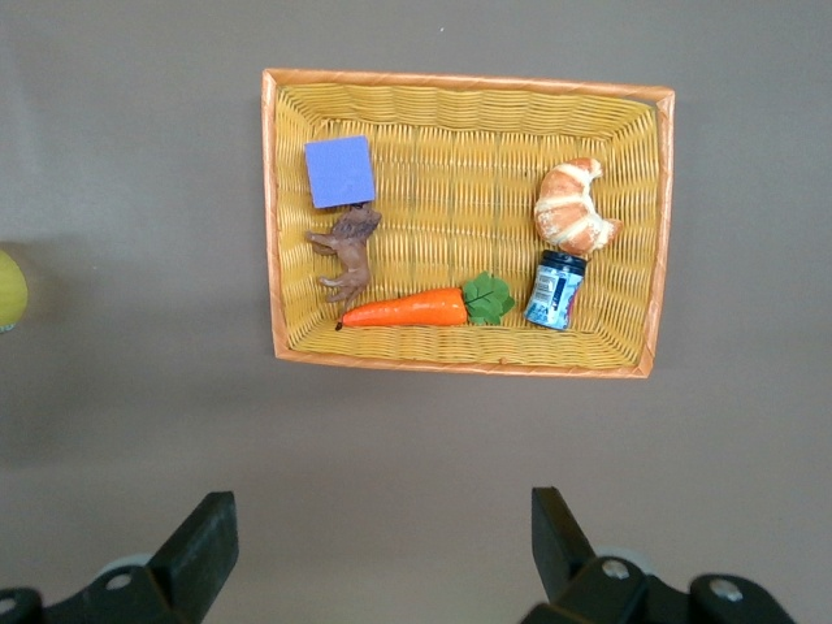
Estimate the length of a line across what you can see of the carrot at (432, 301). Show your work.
Actual size ≈ 17.1 cm
Edges: (352, 308), (509, 296)
Apparent size = √((509 − 352)² + (308 − 296)²) = 157 px
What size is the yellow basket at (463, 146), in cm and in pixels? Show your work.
Actual size ≈ 39.3 cm
Edges: (266, 216), (669, 232)
Apparent size = √((669 − 266)² + (232 − 216)²) = 403 px
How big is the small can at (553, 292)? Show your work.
Actual size ≈ 7.8 cm
Edges: (543, 326), (566, 254)
Apparent size = √((566 − 543)² + (326 − 254)²) = 76 px
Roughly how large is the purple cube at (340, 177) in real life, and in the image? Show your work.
Actual size ≈ 6.0 cm
Edges: (335, 140), (344, 204)
Apparent size = √((344 − 335)² + (204 − 140)²) = 65 px
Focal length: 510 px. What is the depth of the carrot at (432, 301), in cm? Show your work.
Distance from the camera = focal length × actual size / apparent size = 510 × 17.1 / 157 = 55.5 cm
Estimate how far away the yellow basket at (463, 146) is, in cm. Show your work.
Distance from the camera = focal length × actual size / apparent size = 510 × 39.3 / 403 = 49.7 cm
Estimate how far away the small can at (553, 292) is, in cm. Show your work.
Distance from the camera = focal length × actual size / apparent size = 510 × 7.8 / 76 = 52.3 cm
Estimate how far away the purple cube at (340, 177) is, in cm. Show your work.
Distance from the camera = focal length × actual size / apparent size = 510 × 6.0 / 65 = 47.1 cm
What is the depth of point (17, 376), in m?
0.58
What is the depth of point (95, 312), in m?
0.57
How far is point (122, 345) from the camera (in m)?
0.58
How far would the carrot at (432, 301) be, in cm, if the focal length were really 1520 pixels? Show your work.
Distance from the camera = focal length × actual size / apparent size = 1520 × 17.1 / 157 = 165.6 cm
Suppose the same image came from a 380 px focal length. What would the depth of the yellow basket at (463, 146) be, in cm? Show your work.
Distance from the camera = focal length × actual size / apparent size = 380 × 39.3 / 403 = 37.1 cm
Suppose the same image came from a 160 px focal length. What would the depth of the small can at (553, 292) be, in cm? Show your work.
Distance from the camera = focal length × actual size / apparent size = 160 × 7.8 / 76 = 16.4 cm
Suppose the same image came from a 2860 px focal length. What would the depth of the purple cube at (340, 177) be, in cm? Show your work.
Distance from the camera = focal length × actual size / apparent size = 2860 × 6.0 / 65 = 264.0 cm
